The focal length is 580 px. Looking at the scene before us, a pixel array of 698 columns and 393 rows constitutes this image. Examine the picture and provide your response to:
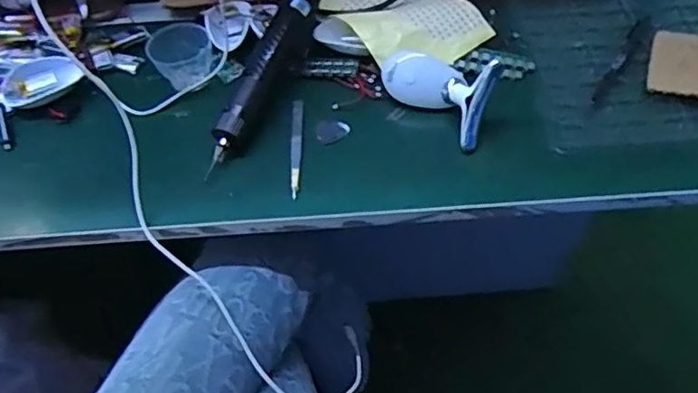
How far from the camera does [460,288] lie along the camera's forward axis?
111.5cm

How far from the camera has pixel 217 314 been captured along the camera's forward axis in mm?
523

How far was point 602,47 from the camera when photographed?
61.3 centimetres

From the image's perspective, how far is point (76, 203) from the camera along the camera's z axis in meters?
0.542

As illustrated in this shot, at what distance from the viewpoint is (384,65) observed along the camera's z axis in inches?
22.65

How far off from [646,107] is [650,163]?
7.3 cm

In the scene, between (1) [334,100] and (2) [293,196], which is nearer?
(2) [293,196]

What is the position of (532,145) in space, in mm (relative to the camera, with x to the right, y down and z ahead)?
(173, -48, 544)

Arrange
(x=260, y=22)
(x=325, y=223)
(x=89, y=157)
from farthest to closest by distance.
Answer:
(x=260, y=22) > (x=89, y=157) > (x=325, y=223)

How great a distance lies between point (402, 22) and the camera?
1.964ft

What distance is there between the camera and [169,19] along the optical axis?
2.247 ft

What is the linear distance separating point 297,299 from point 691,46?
472 millimetres

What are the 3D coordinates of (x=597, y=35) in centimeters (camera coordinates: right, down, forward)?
(27.0, -17.5, 62.4)

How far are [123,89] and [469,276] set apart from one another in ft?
2.287

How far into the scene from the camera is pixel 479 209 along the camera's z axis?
510 mm

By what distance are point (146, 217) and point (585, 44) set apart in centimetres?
47.8

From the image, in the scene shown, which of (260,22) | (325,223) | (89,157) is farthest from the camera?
(260,22)

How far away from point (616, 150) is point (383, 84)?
0.229 metres

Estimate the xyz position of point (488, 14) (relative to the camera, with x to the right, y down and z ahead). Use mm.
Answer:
(150, -195, 616)

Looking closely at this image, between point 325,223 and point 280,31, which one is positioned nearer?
point 325,223

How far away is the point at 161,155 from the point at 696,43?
1.796ft

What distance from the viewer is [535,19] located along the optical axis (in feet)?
2.086

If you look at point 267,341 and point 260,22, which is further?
point 260,22
